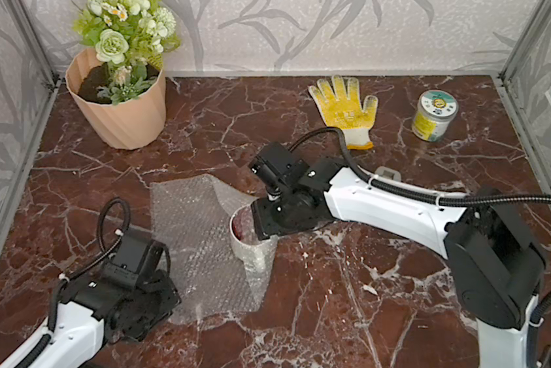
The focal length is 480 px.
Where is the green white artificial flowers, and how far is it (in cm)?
(124, 19), 91.7 cm
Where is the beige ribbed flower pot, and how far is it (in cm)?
(134, 125), 98.3 cm
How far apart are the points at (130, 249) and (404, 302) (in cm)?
50.8
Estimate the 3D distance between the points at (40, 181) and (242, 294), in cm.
50.4
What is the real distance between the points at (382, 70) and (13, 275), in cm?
96.2
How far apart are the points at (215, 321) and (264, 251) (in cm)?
15.1
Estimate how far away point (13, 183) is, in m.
1.087
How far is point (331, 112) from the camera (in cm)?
115.4
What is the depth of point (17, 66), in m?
1.130
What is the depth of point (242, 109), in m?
1.165
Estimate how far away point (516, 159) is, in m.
1.071
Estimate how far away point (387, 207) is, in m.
0.574
